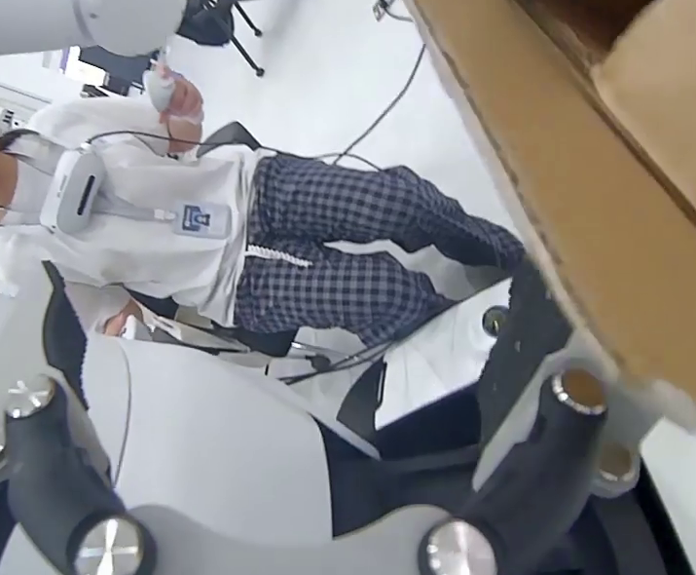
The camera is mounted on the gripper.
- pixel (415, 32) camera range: 156.1 centimetres
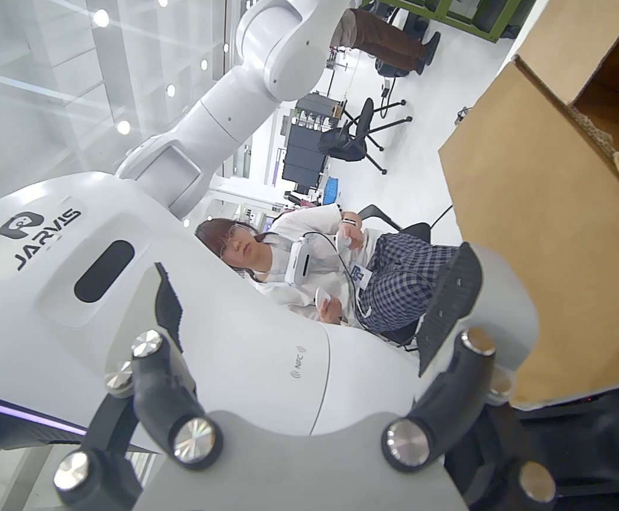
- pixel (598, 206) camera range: 15.9 centimetres
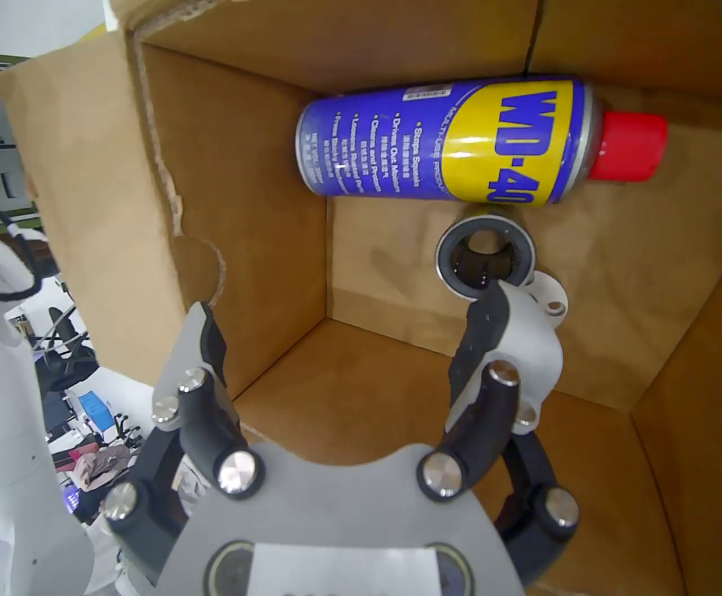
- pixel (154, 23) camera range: 9.4 centimetres
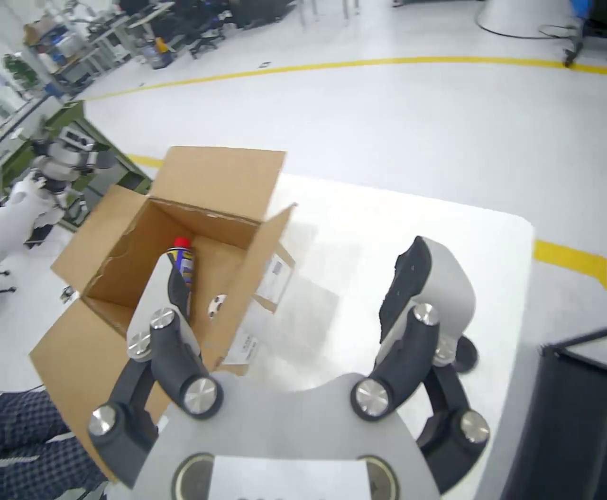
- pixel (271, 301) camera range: 42.4 centimetres
